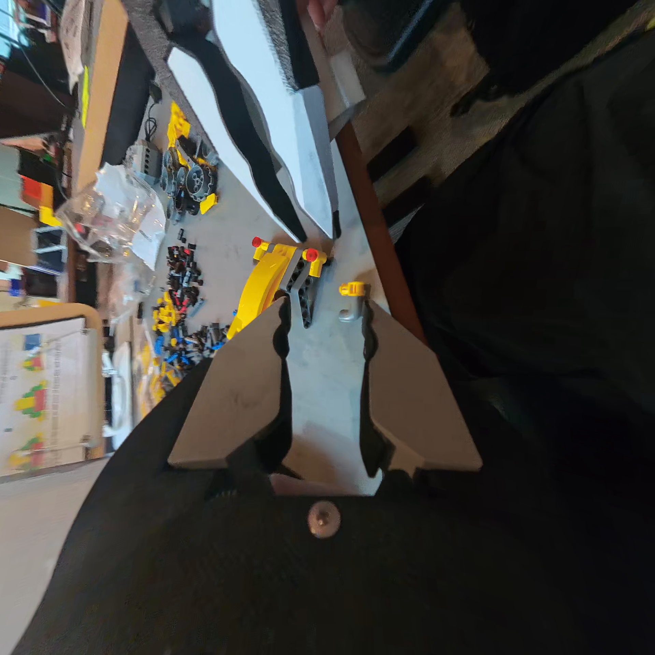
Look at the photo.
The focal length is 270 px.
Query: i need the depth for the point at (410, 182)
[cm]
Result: 88 centimetres
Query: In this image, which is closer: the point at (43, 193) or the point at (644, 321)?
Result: the point at (644, 321)
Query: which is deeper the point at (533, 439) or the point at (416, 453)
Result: the point at (533, 439)
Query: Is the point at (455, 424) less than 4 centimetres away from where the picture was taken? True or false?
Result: false
